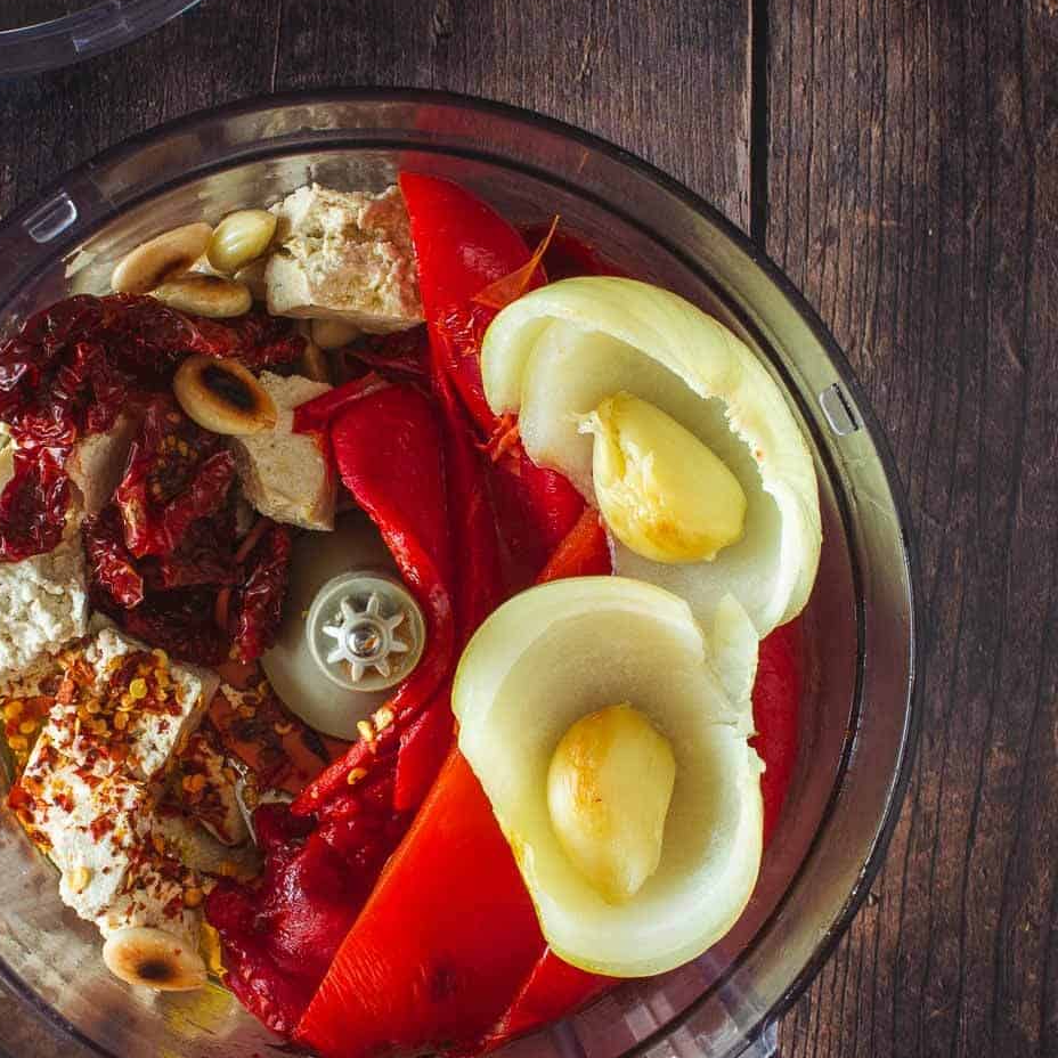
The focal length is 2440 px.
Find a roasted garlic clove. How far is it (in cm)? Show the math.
Location: (611, 798)
Edges: (611, 707), (611, 903)
Apparent size = 903 - 707 = 196 px
Physical size ≈ 3.1 cm
Depth = focal length · physical size / apparent size = 2440 · 3.1 / 196 = 38.6 cm
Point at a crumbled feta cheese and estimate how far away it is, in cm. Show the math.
Location: (106, 763)
Edges: (66, 902), (143, 646)
Apparent size = √((143 - 66)² + (902 - 646)²) = 267 px
Physical size ≈ 4.6 cm
Depth = focal length · physical size / apparent size = 2440 · 4.6 / 267 = 42.0 cm
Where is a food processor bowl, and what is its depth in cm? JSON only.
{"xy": [212, 1049], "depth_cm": 43.0}
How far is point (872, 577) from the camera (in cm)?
41.3
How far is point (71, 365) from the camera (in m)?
0.415
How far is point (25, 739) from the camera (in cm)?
43.8
